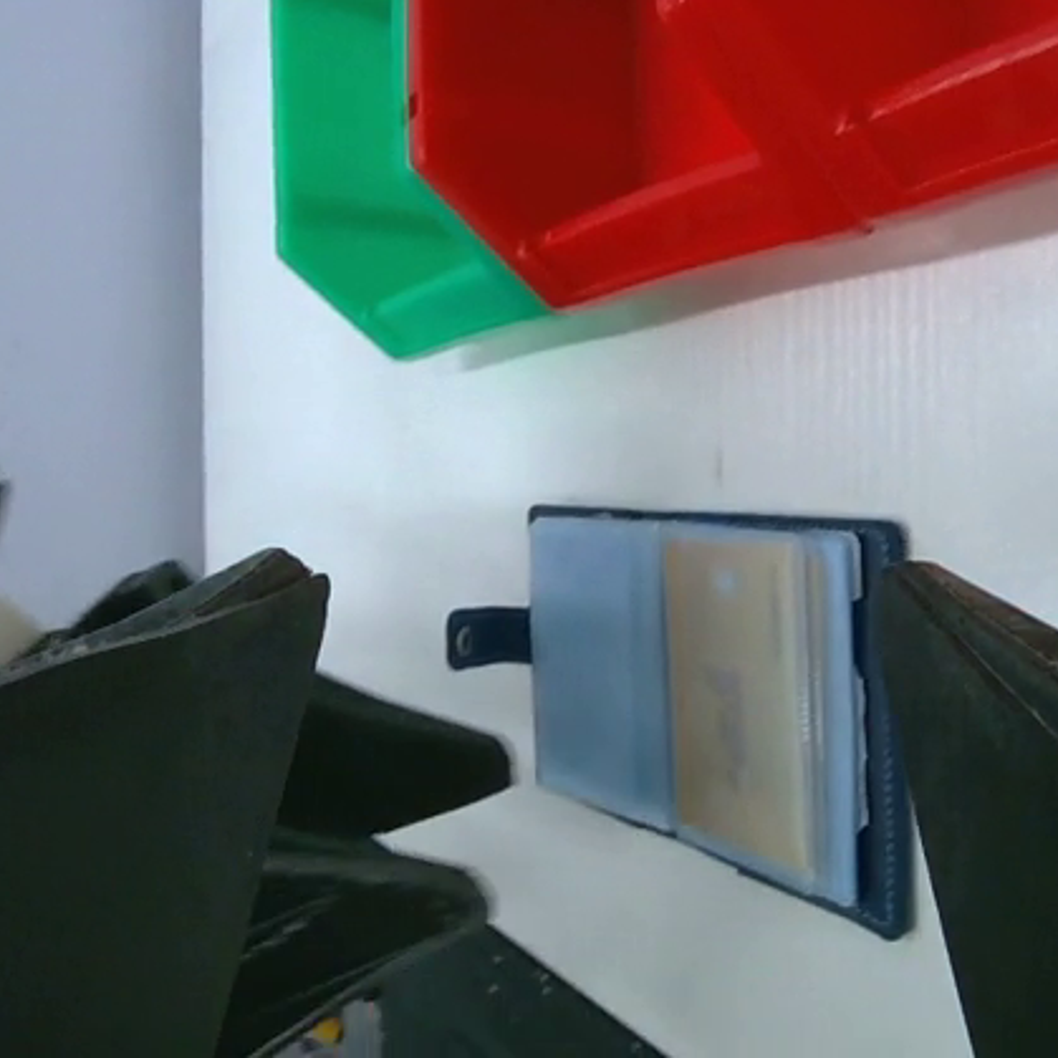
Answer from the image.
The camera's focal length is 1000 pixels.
The gold card at column 736, row 592 — how long is it?

8.5 centimeters

Quick check: how far is the card holder at column 703, row 647 from the gold card at column 736, row 592?

2.2 centimeters

